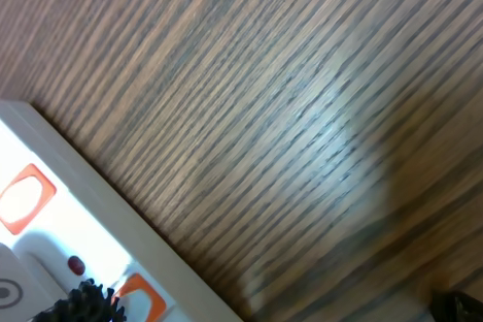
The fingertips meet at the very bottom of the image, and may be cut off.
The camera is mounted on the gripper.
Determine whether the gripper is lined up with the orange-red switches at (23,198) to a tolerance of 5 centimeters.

No.

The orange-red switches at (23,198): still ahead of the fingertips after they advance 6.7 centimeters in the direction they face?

No.

